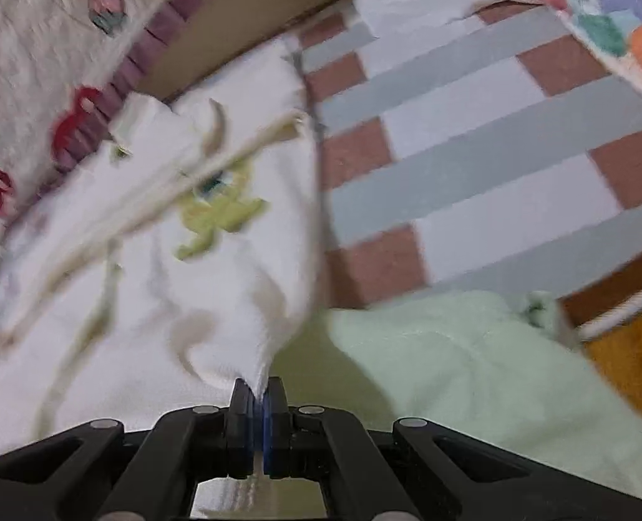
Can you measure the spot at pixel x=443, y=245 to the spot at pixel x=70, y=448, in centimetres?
25.8
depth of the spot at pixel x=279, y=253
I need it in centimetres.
35.2
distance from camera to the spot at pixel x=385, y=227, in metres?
0.326
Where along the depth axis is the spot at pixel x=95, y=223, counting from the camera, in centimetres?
53.9
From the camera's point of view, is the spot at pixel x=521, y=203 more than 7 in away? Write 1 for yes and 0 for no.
1
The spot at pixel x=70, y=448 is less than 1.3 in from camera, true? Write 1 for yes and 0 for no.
0
